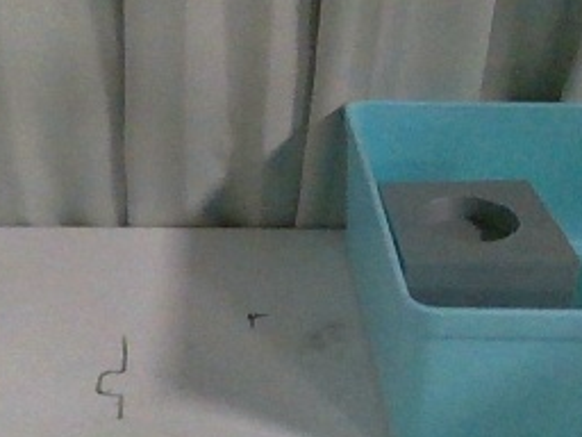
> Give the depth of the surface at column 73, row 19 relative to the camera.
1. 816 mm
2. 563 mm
2
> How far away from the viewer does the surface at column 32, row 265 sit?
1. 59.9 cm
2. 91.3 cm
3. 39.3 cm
1
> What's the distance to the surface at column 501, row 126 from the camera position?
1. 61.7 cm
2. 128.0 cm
1
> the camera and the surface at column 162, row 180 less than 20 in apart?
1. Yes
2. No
2
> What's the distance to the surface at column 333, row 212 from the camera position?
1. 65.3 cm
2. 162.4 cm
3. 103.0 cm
1
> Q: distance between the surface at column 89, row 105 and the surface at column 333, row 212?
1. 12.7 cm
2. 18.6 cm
2
